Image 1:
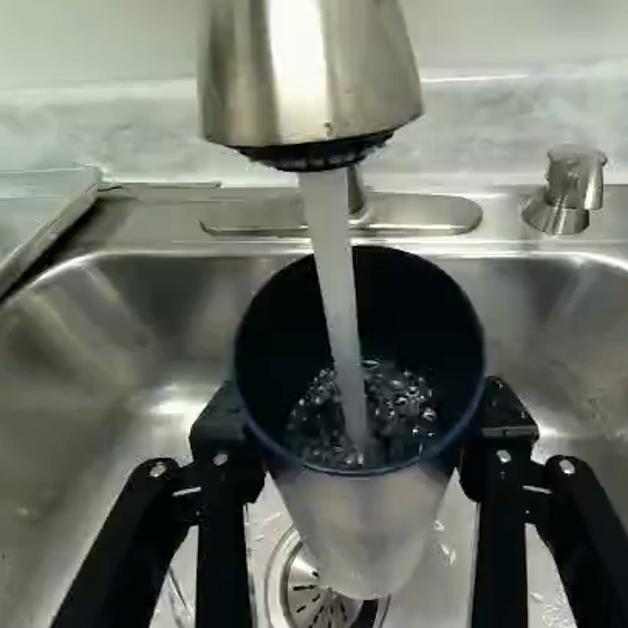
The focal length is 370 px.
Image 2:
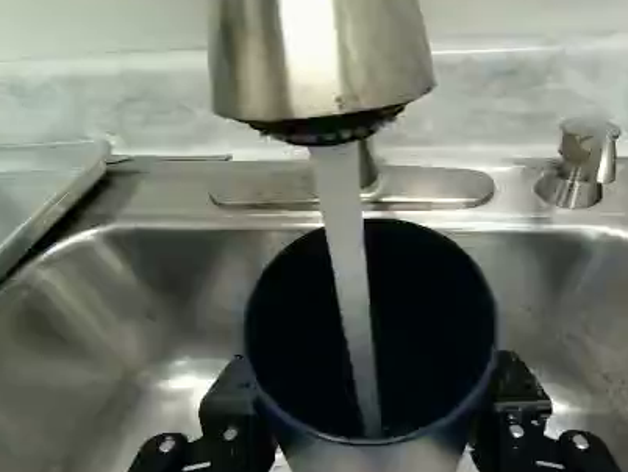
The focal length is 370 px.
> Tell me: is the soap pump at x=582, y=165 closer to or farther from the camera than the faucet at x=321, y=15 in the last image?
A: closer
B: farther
B: farther
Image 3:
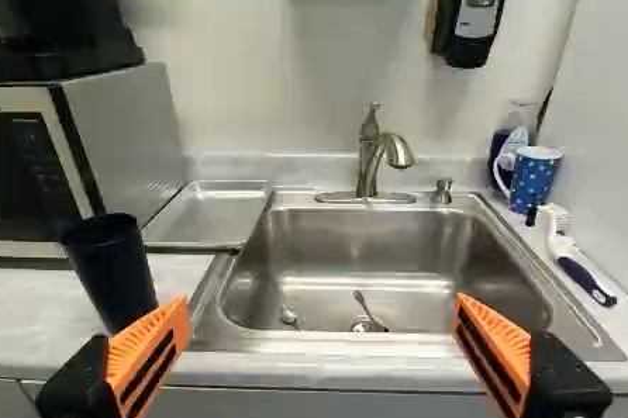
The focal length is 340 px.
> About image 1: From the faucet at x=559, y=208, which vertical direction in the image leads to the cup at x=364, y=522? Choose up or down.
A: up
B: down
B: down
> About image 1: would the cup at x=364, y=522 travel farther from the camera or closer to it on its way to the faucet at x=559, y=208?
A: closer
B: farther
B: farther
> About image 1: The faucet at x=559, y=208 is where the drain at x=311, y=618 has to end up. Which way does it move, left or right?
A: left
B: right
B: right
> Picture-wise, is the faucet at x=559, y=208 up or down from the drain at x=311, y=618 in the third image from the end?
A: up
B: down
A: up
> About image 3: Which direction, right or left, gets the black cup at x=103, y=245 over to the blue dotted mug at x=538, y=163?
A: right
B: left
A: right
